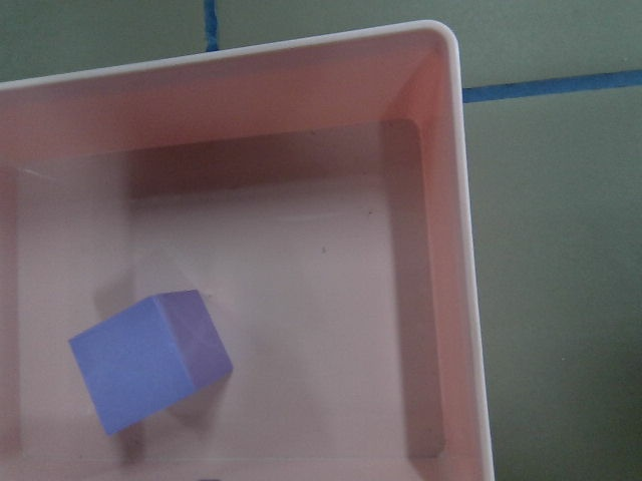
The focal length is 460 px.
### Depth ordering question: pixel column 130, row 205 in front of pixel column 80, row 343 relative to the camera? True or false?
False.

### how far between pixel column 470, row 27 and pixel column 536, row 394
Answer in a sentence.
My estimate is 9.6 inches.

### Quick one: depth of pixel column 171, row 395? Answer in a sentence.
That's 10.2 inches.

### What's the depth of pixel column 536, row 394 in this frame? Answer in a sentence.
I'd say 11.5 inches.

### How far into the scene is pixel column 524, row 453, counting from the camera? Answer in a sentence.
I'd estimate 11.4 inches.

